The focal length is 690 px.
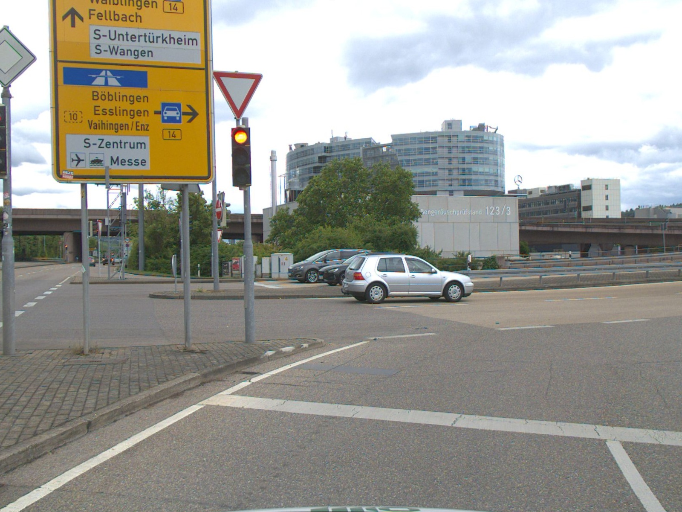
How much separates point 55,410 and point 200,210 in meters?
51.6

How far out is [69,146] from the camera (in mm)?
9614

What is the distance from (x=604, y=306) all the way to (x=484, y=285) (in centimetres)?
917

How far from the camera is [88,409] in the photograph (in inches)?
242

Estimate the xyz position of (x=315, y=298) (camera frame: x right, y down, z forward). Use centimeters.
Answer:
(-86, 138, 2307)

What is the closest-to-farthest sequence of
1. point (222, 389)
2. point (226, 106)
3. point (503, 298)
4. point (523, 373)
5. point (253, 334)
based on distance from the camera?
point (222, 389) < point (523, 373) < point (226, 106) < point (253, 334) < point (503, 298)

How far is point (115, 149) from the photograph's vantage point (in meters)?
9.81

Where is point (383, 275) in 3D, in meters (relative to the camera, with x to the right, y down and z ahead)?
(1.28, 0.56, 20.87)

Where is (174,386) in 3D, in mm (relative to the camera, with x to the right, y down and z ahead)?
(-1734, 1293, 7127)

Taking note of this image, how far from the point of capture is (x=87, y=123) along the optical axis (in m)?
9.68

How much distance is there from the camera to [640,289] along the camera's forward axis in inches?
1021

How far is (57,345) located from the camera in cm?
1165

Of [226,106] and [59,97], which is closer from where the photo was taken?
[59,97]

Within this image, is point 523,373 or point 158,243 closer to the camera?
point 523,373

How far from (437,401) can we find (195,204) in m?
51.1

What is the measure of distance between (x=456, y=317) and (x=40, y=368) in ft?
34.0

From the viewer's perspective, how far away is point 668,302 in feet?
68.2

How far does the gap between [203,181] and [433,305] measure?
36.7ft

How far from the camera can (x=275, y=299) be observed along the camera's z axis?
904 inches

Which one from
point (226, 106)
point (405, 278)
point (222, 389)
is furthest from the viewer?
point (405, 278)

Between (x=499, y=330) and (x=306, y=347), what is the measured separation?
4.88m

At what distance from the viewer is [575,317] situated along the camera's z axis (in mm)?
16479

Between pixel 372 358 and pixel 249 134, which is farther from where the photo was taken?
pixel 249 134
